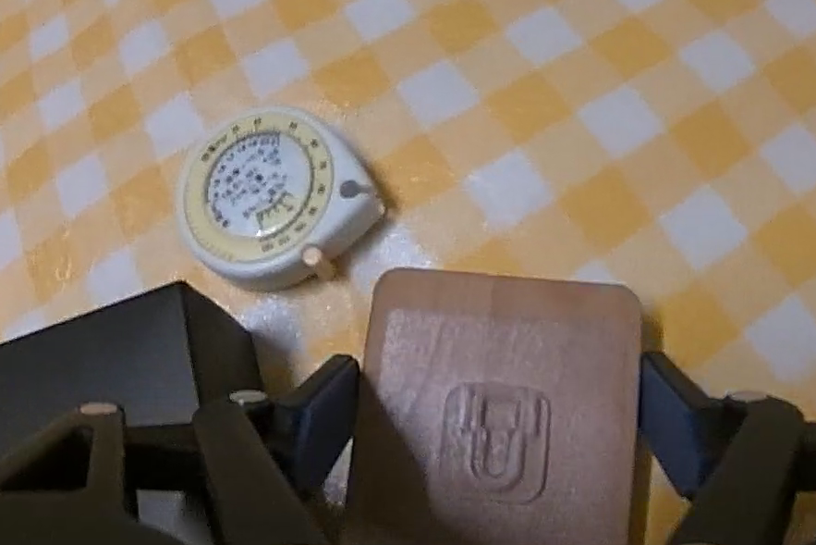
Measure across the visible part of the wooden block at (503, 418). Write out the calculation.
Real size ≈ 5.4 cm
Edge pixels: (360, 407), (635, 430)
Apparent size = √((635 - 360)² + (430 - 407)²) = 276 px
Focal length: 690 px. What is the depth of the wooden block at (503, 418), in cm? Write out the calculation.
Depth = focal length × real size / apparent size = 690 × 5.4 / 276 = 13.5 cm
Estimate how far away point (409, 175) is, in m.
0.19
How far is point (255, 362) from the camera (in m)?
0.17
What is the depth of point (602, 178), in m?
0.19
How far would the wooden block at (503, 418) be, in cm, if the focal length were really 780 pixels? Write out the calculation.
Depth = focal length × real size / apparent size = 780 × 5.4 / 276 = 15.3 cm
